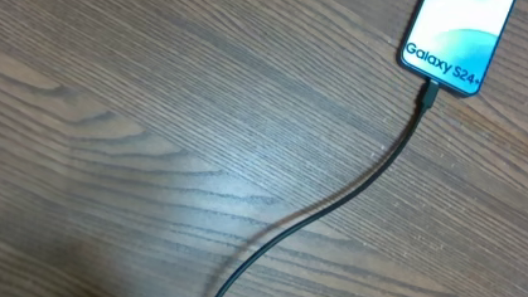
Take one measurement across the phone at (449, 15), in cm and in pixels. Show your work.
Real size: about 7.4 cm
Endpoints: (421, 4), (501, 36)
Size in pixels = sqrt((501 - 421)^2 + (36 - 4)^2) = 86 px
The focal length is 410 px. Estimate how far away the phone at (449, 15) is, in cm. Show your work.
Distance = focal length * real size / size in pixels = 410 * 7.4 / 86 = 35.3 cm
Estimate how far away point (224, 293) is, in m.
0.319
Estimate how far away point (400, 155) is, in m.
0.337
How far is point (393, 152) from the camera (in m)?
0.335
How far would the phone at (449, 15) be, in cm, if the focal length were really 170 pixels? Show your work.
Distance = focal length * real size / size in pixels = 170 * 7.4 / 86 = 14.6 cm
